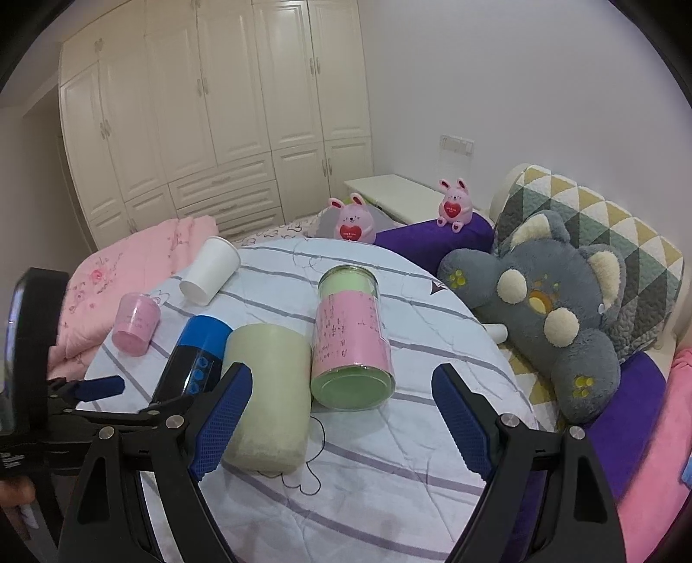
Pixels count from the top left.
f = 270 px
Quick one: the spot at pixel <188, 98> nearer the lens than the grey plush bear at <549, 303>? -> No.
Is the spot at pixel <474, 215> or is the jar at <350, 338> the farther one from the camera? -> spot at pixel <474, 215>
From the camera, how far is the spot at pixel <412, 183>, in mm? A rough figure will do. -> 1552
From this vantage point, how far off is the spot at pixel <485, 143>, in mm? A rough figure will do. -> 920
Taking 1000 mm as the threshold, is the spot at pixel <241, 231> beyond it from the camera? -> Yes.
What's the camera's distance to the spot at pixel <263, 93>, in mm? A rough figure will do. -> 1382
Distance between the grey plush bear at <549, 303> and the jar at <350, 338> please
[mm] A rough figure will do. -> 580
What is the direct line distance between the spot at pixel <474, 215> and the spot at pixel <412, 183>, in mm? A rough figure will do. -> 861
